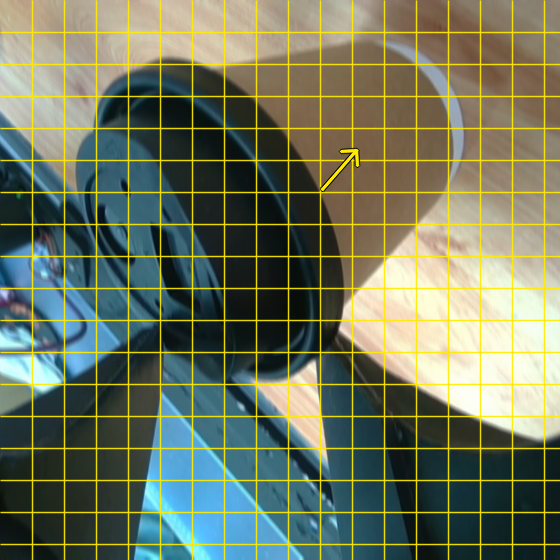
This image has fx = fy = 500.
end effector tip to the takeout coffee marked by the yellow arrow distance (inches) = 2.5
